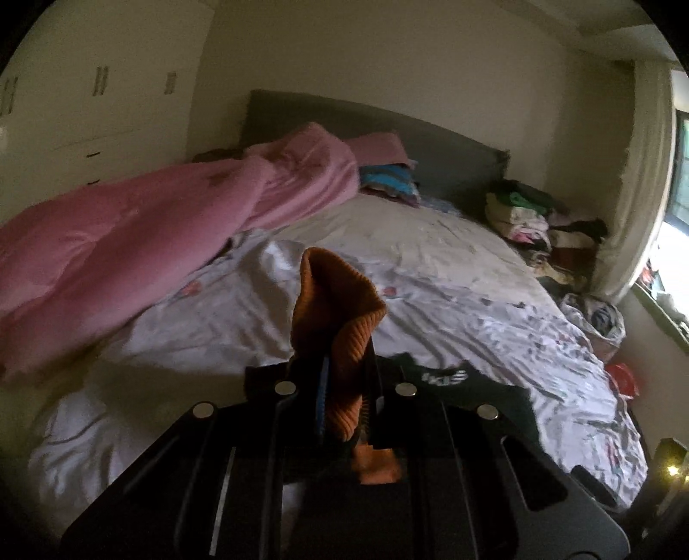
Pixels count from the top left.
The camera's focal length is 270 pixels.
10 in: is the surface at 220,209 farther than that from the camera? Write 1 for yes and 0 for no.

1

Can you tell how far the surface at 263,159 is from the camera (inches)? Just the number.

34.7

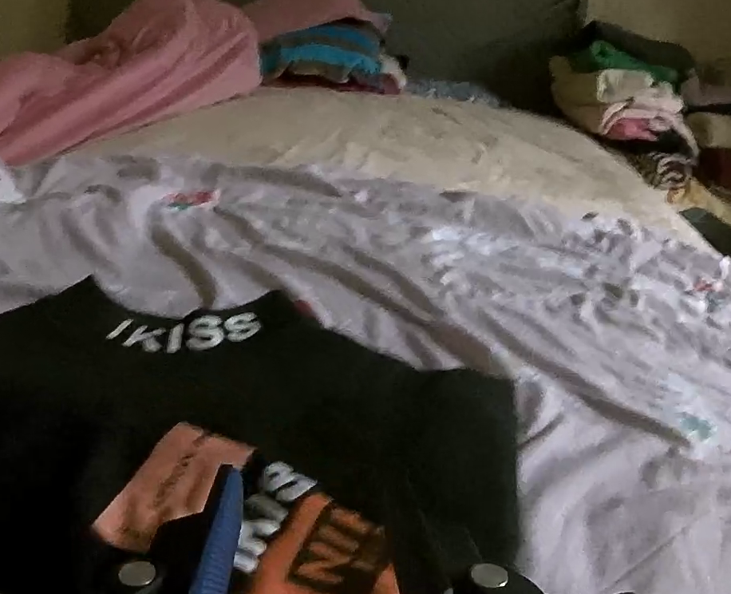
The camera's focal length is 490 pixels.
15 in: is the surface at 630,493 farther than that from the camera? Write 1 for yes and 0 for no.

0

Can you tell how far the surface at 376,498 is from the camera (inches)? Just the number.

7.6

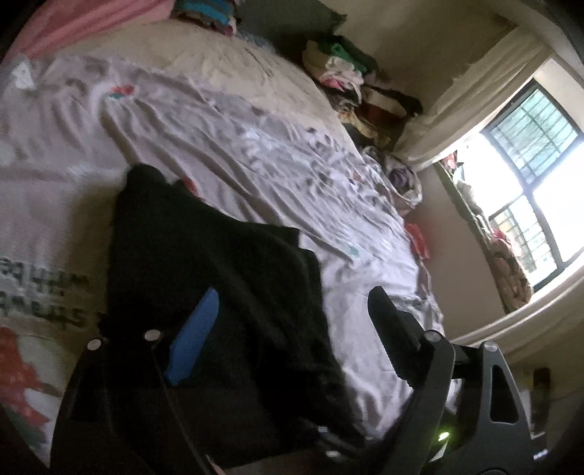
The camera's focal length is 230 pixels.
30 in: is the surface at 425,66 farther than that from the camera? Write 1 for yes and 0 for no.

1

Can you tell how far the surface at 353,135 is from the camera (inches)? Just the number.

58.9

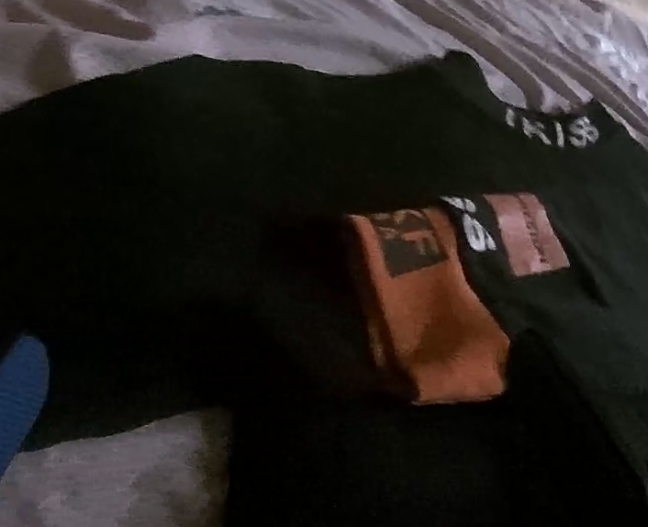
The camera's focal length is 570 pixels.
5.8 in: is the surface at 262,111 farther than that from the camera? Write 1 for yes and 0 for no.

1

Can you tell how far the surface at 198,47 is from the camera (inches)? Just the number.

10.3

